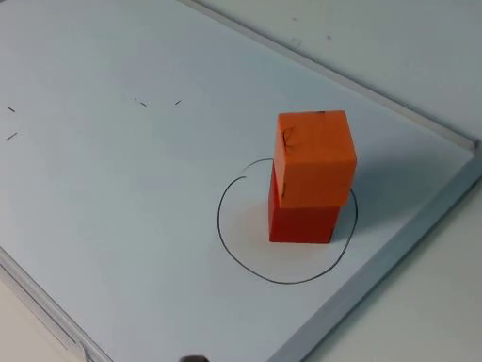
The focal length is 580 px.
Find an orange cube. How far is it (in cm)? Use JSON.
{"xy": [314, 155], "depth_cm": 40.4}
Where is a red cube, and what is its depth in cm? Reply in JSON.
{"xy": [303, 222], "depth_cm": 45.9}
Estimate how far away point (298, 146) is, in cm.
41.0
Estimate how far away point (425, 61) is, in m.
0.63
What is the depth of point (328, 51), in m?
0.65
